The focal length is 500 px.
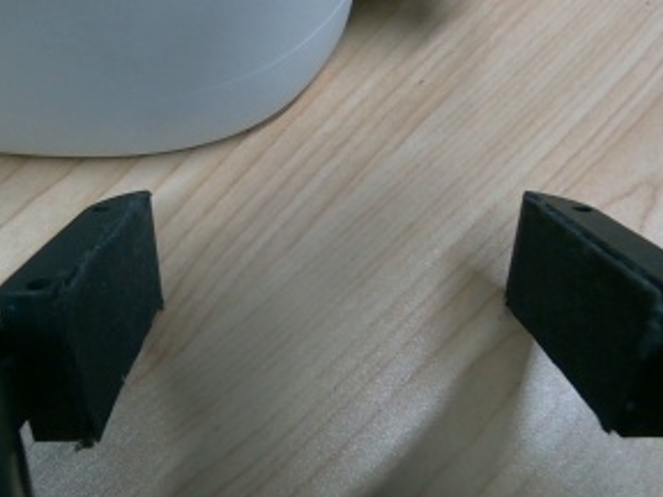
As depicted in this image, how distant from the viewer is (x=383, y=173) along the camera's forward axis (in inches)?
4.53

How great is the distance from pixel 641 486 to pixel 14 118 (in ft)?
0.447

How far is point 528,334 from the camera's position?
0.336ft

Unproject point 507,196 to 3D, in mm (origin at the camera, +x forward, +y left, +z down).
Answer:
(115, -40, -12)

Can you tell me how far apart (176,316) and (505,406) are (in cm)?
6.5

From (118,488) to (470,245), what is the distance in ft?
0.273

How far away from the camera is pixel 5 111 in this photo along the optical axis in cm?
9.3

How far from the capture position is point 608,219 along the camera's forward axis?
7.8 cm

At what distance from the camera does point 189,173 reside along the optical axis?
0.365 feet

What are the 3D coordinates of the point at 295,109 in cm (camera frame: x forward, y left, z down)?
(12.1, 0.9, -3.4)

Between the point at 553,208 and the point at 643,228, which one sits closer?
the point at 553,208

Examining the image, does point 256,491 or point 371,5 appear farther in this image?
point 371,5

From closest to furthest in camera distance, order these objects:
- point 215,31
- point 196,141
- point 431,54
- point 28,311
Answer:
1. point 28,311
2. point 215,31
3. point 196,141
4. point 431,54

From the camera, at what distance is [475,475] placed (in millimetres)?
91

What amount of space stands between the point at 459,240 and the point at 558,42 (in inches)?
2.72

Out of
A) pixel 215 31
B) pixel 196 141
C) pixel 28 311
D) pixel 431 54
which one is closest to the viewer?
pixel 28 311

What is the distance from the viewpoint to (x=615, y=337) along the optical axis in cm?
6.5

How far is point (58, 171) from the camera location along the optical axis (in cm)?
10.9

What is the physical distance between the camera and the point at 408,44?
0.435ft

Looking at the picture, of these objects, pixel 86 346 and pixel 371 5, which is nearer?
pixel 86 346

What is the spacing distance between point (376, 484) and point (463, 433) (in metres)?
0.019

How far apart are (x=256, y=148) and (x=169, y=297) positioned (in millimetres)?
40

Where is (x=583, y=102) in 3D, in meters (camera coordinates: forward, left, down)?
(0.129, -0.063, -0.037)
